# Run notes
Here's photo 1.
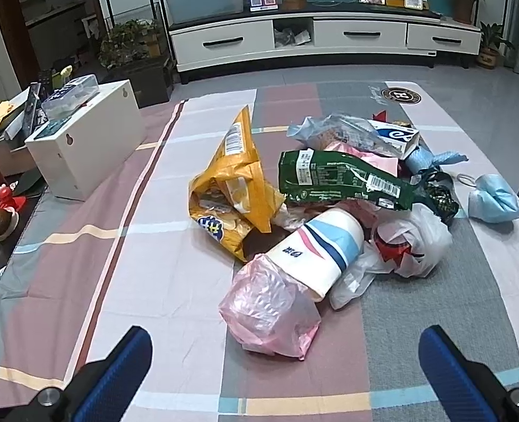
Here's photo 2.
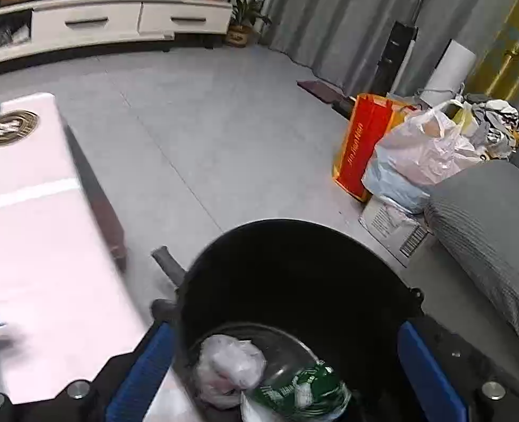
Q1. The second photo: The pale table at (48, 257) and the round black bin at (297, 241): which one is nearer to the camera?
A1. pale table

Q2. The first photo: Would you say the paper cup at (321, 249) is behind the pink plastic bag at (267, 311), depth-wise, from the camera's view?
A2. Yes

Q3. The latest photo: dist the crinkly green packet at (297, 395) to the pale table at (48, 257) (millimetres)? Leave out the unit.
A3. 235

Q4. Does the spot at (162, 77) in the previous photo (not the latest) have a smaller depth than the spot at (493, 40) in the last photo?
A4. No

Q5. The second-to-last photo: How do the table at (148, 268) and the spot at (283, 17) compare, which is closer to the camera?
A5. table at (148, 268)

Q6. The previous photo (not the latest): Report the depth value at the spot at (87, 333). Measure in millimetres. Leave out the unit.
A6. 293

